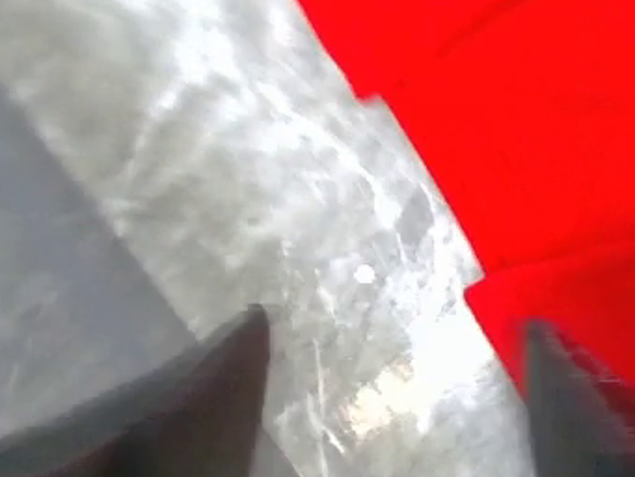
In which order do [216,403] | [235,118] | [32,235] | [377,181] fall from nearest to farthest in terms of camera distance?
[216,403], [377,181], [235,118], [32,235]

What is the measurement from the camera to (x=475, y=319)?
277mm

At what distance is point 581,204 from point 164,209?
0.595ft

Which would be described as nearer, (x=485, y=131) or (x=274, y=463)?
(x=485, y=131)

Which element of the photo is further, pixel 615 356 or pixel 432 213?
pixel 432 213

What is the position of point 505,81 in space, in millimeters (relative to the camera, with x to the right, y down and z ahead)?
(72, -61, 273)

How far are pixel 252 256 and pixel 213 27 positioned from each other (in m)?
0.104

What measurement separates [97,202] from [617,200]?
0.753 feet

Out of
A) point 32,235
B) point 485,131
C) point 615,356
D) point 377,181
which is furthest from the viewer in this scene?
point 32,235

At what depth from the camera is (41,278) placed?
1.182 ft

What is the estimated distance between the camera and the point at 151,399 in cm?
10.1

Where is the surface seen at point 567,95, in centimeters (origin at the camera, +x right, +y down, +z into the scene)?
(9.3, -5.4, 26.3)

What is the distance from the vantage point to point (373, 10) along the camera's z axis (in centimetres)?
29.3

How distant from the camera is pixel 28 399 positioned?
35.9cm

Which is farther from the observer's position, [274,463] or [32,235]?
[32,235]

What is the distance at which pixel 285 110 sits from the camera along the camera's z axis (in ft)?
1.034

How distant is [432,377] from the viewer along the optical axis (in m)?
0.282

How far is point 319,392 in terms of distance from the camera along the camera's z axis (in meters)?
0.301

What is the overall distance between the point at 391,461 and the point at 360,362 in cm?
4.1

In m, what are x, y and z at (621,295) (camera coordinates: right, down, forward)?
(0.109, 0.020, 0.250)

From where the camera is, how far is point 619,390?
9.8 cm

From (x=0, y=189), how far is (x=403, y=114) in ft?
0.670

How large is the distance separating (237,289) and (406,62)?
4.68 inches
